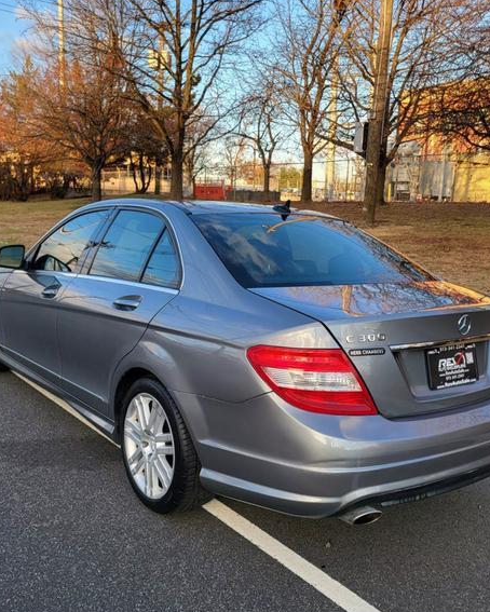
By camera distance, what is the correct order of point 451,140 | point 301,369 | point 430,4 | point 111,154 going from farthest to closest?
1. point 111,154
2. point 430,4
3. point 451,140
4. point 301,369

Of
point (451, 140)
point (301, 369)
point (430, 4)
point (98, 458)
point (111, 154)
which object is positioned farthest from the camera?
point (111, 154)

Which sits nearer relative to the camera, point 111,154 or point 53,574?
point 53,574

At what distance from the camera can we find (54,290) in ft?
14.4

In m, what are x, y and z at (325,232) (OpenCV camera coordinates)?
(0.49, -0.45, 3.88)

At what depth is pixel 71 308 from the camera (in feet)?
13.4

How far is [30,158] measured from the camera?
4353 centimetres

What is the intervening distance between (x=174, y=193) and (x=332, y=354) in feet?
70.9

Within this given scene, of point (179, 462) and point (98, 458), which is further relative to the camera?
point (98, 458)

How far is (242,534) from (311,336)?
121 cm

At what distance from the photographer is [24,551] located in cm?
297

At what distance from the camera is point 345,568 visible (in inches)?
113

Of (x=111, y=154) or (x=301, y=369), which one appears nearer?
(x=301, y=369)

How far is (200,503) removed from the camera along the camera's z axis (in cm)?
321

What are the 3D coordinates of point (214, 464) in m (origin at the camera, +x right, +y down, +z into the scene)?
(-0.14, 0.72, 2.87)

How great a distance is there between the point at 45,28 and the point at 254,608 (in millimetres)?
21815

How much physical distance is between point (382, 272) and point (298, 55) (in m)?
24.7

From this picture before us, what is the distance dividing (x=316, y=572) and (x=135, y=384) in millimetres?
1324

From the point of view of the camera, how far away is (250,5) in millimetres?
19790

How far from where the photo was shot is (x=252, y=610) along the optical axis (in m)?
2.57

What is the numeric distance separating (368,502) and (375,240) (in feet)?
6.78

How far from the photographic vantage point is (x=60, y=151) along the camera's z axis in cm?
3354

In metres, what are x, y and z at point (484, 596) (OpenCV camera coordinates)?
(1.03, 1.26, 2.68)
